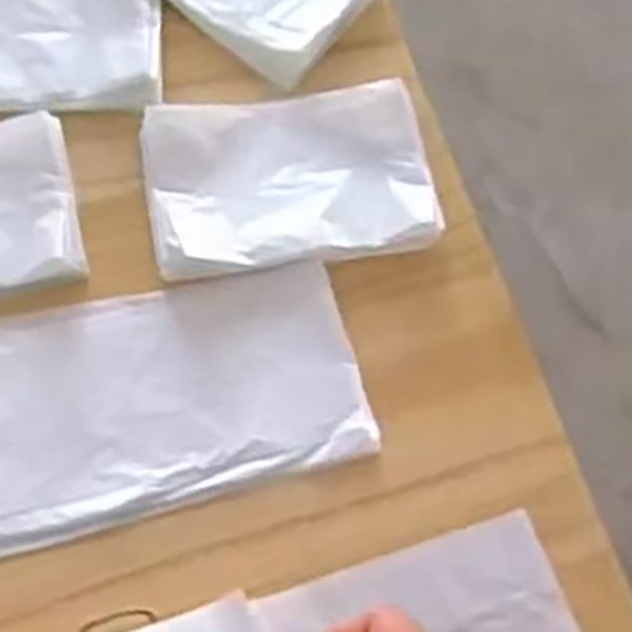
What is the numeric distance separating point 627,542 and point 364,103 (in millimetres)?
591

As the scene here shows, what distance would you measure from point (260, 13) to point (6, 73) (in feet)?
0.42

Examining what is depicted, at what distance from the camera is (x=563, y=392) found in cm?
108.5

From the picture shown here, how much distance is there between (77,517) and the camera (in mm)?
503

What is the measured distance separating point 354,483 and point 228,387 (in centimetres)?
6.7

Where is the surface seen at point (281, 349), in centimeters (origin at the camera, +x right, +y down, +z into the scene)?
(-1.6, 1.4, 53.2)

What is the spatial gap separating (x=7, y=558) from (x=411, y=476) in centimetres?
17.3

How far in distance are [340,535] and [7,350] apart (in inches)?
6.46

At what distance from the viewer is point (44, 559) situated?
49.8cm

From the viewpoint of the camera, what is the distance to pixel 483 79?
1.15m

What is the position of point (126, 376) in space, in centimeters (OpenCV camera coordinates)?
(-8.3, 2.7, 51.9)

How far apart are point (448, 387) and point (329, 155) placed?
120 mm

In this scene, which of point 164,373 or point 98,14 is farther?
point 98,14

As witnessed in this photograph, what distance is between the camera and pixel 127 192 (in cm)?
56.8

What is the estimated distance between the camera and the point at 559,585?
51.6cm

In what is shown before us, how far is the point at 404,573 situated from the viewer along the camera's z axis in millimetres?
512

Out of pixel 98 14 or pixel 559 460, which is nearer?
pixel 559 460

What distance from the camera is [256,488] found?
51.9cm

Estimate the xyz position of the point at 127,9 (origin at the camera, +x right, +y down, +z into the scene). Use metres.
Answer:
(-0.093, -0.153, 0.579)

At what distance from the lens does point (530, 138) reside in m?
1.12
